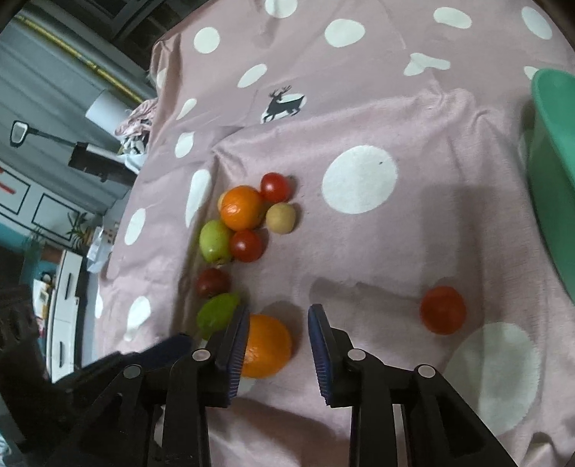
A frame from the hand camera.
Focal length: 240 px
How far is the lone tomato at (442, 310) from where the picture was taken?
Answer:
10.5 centimeters
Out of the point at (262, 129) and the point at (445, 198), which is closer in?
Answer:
The point at (445, 198)
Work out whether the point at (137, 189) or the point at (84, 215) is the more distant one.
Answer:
The point at (84, 215)
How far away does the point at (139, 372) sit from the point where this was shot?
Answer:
6.0 centimeters
